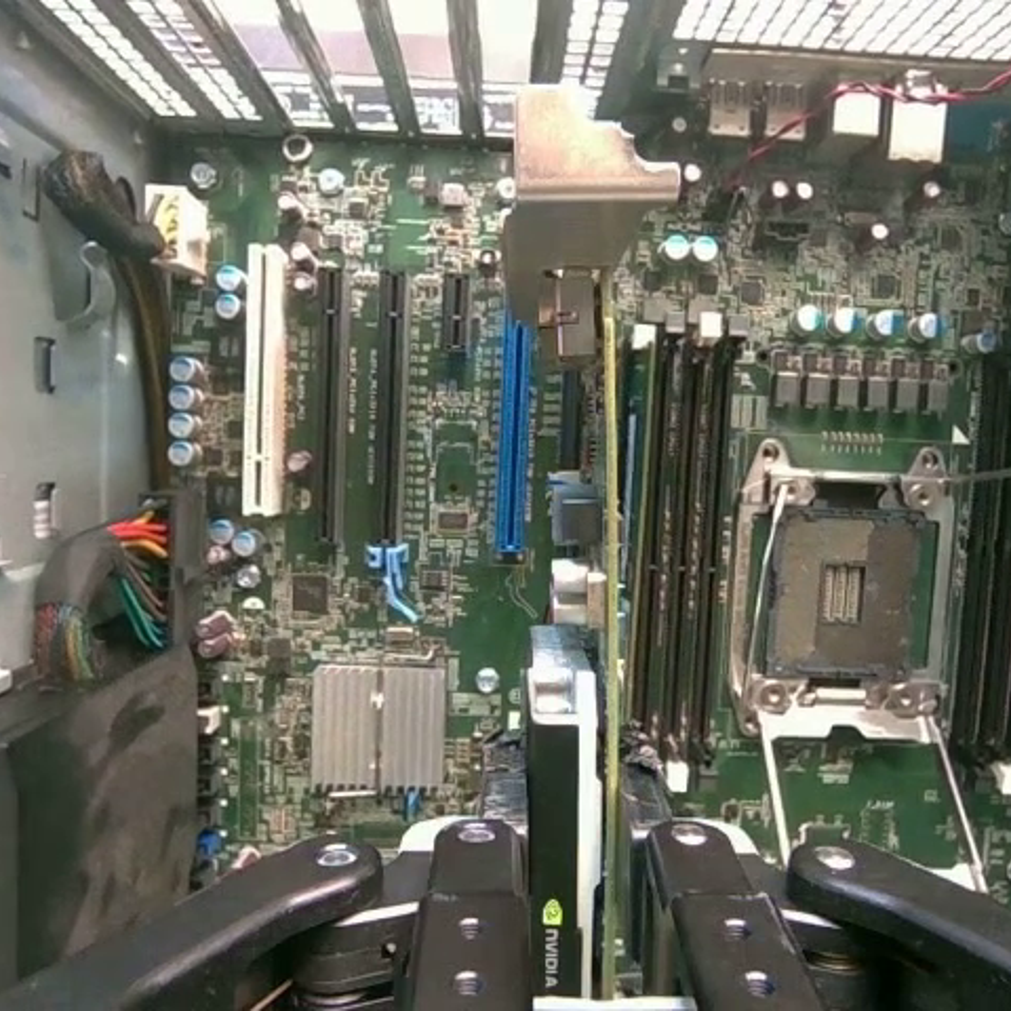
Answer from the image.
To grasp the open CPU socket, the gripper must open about 78 mm.
